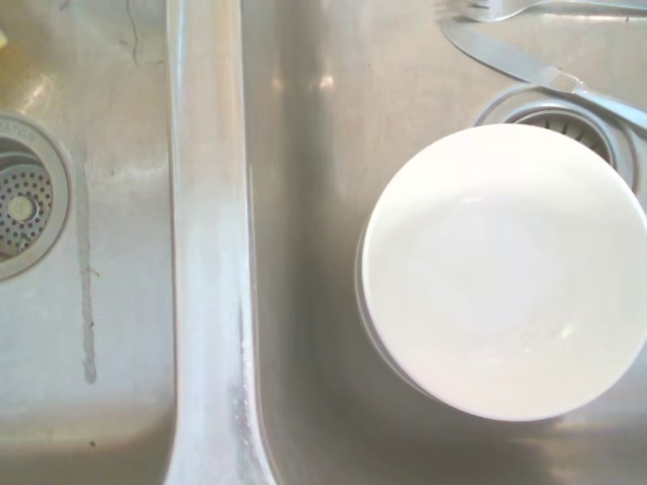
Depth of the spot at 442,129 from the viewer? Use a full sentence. The distance between the lens and the spot at 442,129 is 41 cm.
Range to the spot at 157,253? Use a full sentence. From the viewpoint of this photo, the spot at 157,253 is 42 cm away.
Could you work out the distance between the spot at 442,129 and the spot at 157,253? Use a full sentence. The direct distance between the spot at 442,129 and the spot at 157,253 works out to 21 cm.
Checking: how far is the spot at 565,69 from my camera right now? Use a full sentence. Looking through the camera, the spot at 565,69 is about 41 cm away.
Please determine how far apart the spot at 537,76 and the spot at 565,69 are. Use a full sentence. The distance of the spot at 537,76 from the spot at 565,69 is about 2 cm.
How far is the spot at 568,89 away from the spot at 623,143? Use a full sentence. The vector from the spot at 568,89 to the spot at 623,143 has a length of 5 cm.
